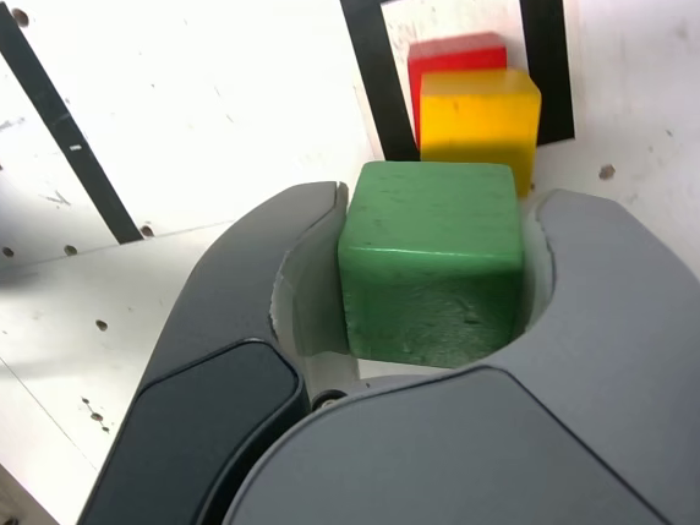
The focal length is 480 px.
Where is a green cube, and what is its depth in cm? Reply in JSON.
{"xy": [413, 286], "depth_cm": 10.6}
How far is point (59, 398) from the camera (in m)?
0.420
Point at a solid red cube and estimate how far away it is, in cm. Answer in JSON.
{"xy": [477, 50], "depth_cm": 19.3}
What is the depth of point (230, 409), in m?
0.065
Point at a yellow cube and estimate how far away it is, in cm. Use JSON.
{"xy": [480, 114], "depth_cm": 16.5}
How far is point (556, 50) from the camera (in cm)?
22.5
